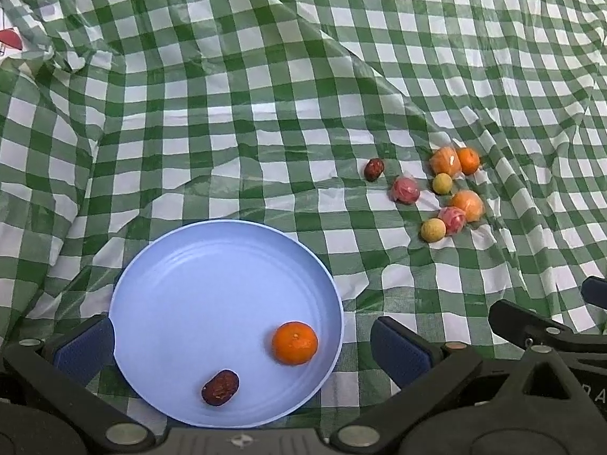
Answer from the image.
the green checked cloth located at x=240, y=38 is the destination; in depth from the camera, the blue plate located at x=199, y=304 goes farther
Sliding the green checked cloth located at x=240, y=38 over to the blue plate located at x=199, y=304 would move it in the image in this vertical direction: down.
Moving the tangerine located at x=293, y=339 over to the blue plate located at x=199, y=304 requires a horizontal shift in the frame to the left.
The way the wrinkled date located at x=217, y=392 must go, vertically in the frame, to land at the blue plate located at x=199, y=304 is up.
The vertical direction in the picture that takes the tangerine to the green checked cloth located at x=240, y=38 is up.
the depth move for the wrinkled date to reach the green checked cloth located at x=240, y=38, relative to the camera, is farther
